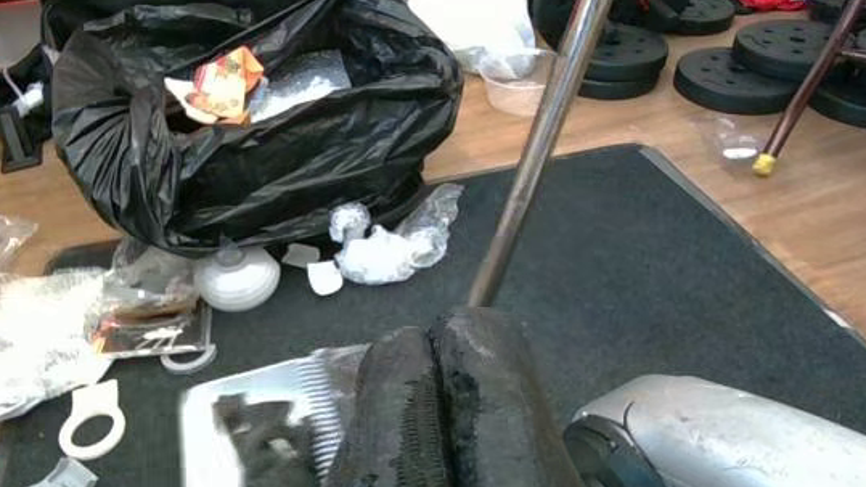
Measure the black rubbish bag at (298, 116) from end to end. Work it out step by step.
Real size ≈ 49.3 cm
Edge pixels: (59, 149), (460, 94)
Size in the image = sqrt((460 - 59)^2 + (149 - 94)^2) = 405 px
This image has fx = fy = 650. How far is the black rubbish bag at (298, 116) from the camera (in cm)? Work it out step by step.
Depth = focal length * real size / size in the image = 650 * 49.3 / 405 = 79.1 cm
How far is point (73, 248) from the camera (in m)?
0.930
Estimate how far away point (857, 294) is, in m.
0.831
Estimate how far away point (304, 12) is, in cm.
93.8
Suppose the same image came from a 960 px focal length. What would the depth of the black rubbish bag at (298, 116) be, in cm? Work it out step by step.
Depth = focal length * real size / size in the image = 960 * 49.3 / 405 = 116.9 cm
